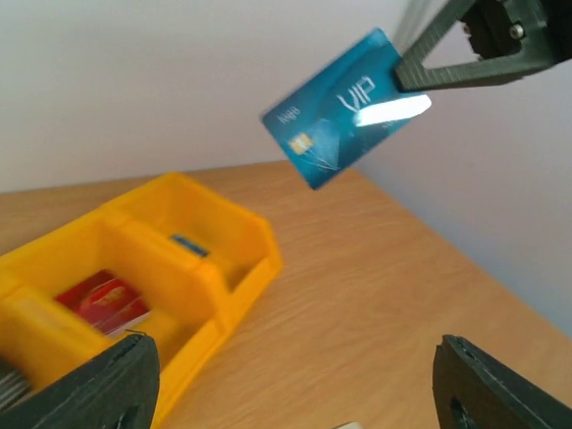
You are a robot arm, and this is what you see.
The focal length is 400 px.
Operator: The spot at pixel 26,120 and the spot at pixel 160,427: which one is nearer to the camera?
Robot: spot at pixel 160,427
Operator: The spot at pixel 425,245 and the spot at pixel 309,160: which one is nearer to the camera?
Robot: spot at pixel 309,160
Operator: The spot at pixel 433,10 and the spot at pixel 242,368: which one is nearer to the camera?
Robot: spot at pixel 242,368
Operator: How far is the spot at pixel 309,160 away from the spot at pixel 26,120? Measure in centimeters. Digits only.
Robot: 39.4
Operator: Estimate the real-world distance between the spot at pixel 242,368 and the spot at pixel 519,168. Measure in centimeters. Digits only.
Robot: 57.4
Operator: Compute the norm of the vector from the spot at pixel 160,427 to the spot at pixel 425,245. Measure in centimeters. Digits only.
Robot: 53.6
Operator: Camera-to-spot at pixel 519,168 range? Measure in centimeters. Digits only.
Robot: 67.6
